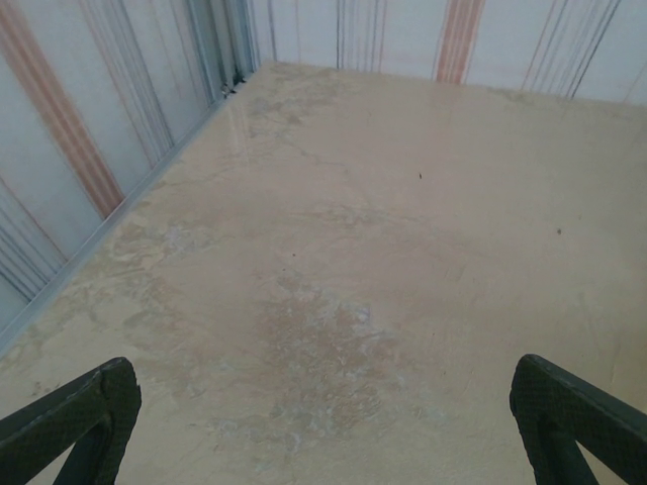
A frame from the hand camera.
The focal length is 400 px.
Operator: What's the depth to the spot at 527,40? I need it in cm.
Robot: 42.7 cm
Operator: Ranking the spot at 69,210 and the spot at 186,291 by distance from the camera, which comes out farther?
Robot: the spot at 69,210
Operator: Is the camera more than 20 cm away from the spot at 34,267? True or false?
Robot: true
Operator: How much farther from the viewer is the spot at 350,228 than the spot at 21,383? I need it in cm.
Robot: 8.0 cm
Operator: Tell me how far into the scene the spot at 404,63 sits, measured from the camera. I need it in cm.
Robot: 48.5 cm
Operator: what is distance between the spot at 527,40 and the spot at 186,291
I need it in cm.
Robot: 43.6 cm
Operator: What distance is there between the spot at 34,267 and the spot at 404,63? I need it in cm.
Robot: 45.2 cm
